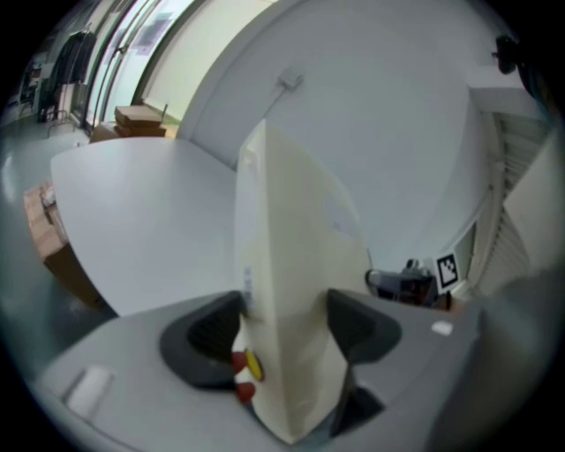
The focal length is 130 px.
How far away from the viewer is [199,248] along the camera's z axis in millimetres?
223

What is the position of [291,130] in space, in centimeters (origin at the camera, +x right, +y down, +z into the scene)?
(3.6, -43.2, 52.4)

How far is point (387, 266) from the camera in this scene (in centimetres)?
92.7

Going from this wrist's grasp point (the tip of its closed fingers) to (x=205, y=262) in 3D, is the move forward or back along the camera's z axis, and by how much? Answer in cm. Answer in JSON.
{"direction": "forward", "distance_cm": 10.1}

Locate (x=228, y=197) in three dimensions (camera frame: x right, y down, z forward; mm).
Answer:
(-178, -92, 405)

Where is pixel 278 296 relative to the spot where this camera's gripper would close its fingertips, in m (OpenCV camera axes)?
(-0.011, -0.014, -0.040)

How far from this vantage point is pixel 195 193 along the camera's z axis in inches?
12.50

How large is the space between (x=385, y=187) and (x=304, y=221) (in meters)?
0.783

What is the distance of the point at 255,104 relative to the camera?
46.9cm

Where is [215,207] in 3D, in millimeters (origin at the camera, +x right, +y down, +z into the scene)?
(-183, -51, 334)

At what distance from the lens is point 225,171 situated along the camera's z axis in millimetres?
533

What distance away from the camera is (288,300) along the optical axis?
73 mm

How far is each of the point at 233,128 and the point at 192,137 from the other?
0.780 ft

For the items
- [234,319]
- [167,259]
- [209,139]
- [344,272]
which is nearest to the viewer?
[234,319]

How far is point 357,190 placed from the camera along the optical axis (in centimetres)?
63.9

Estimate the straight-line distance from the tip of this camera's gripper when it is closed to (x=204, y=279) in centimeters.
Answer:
16.3

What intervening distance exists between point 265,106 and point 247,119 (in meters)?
0.100

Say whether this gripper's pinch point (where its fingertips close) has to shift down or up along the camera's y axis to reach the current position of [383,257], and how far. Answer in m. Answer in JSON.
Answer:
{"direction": "down", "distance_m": 0.189}

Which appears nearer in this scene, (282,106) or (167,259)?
(167,259)

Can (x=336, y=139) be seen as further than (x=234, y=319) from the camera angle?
Yes

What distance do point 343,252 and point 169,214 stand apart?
0.313m

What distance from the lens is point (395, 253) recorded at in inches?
33.83

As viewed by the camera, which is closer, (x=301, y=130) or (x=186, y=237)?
(x=186, y=237)

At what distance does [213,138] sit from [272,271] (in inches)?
29.20

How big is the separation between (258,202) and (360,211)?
763 millimetres

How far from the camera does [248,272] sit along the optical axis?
83 mm

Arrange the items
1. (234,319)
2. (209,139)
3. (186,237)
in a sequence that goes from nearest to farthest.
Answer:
(234,319)
(186,237)
(209,139)
